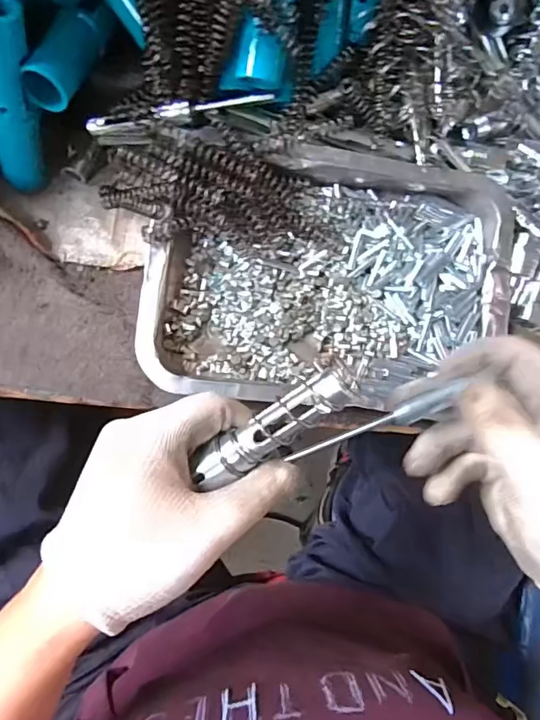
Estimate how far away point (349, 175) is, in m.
0.342
